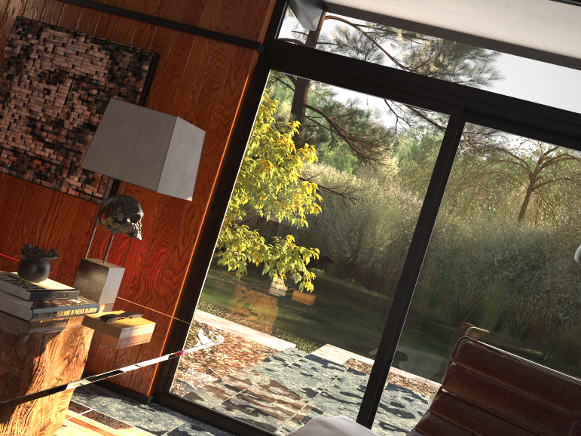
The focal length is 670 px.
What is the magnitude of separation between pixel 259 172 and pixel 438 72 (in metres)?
1.05

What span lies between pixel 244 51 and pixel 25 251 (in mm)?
1796

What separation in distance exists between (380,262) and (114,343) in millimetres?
1667

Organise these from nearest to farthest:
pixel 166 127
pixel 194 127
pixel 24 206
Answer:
1. pixel 166 127
2. pixel 194 127
3. pixel 24 206

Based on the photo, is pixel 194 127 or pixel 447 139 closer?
pixel 194 127

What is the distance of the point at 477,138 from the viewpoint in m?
3.31

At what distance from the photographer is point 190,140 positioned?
2.50m

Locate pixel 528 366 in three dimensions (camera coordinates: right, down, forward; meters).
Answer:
(0.94, 0.59, 2.63)

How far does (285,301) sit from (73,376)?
6.29 feet

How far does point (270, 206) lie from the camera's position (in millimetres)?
3502

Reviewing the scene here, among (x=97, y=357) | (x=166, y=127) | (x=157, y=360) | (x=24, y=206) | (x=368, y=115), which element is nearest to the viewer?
(x=97, y=357)

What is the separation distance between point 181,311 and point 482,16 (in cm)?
216

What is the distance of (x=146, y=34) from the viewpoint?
3.67m

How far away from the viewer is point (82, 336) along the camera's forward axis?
196 cm

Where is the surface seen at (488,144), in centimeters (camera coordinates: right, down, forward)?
(99, -37, 330)

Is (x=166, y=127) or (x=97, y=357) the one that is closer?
(x=97, y=357)

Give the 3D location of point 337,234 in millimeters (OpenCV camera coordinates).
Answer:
(239, 83, 3405)

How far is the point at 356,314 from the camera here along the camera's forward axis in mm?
3349

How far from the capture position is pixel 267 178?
3517mm

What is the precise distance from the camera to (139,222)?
249 centimetres

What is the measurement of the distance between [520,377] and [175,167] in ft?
5.12

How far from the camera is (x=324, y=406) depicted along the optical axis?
3353 millimetres
